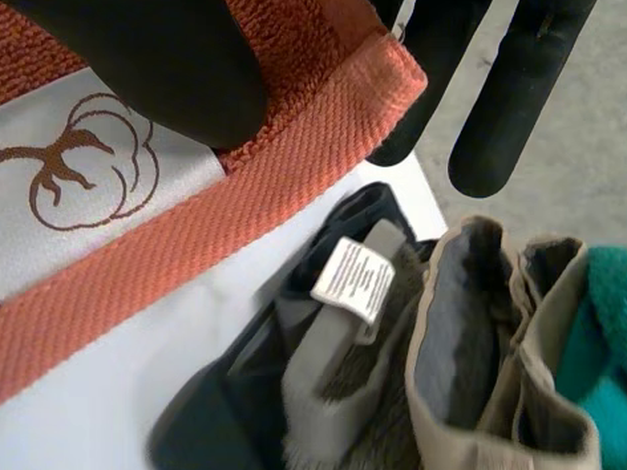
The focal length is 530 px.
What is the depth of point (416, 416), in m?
0.15
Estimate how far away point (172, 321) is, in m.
0.22
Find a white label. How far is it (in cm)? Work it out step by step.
Position in the image: (356, 278)
Edge pixels: (326, 265), (385, 294)
Span in pixels = √((385 - 326)² + (294 - 265)²) = 66 px
Actual span ≈ 3.0 cm
Depth = focal length × actual span / span in pixels = 530 × 3.0 / 66 = 24.1 cm
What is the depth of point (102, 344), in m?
0.19
